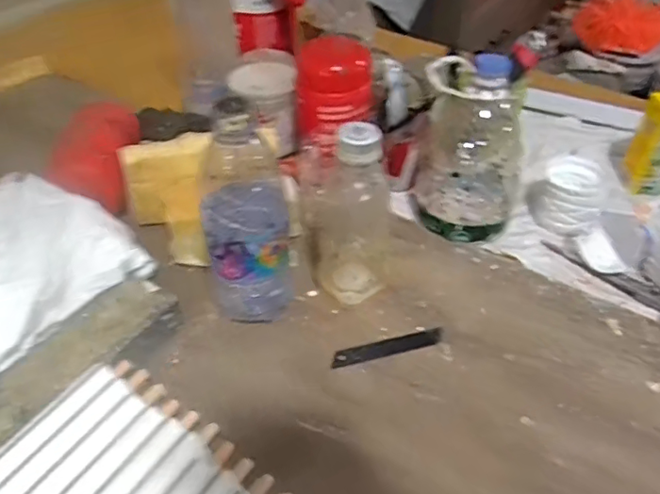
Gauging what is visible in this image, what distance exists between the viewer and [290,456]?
40.3 cm

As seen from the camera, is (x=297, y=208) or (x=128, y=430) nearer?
(x=128, y=430)

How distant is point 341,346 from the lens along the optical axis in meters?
0.478

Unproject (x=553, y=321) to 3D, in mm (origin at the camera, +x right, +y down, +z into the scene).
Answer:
(195, 64, 494)

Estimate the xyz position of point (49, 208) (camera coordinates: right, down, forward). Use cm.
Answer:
(-24.0, -3.3, 48.6)

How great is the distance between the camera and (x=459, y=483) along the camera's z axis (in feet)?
1.289

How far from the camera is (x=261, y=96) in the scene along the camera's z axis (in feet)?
2.076

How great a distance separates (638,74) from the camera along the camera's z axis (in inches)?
67.86

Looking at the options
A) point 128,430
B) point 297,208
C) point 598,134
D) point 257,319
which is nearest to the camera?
point 128,430

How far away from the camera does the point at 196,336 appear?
1.582ft

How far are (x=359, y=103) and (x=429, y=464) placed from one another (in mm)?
364

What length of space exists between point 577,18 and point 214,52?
1.661 metres

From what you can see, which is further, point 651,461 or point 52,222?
point 52,222

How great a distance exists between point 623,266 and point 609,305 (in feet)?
0.174

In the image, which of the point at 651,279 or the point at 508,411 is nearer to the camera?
the point at 508,411

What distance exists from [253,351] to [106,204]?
215 millimetres

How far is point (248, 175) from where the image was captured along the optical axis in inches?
15.81

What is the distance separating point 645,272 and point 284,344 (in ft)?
1.139

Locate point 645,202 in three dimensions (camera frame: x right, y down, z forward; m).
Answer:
(0.340, -0.048, 0.612)

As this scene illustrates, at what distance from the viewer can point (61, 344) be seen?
43.0cm

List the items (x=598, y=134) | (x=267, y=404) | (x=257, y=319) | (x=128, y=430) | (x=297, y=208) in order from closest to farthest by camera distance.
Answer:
(x=128, y=430) → (x=267, y=404) → (x=257, y=319) → (x=297, y=208) → (x=598, y=134)

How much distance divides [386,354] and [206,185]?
200mm

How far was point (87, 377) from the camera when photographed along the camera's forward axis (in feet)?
1.324
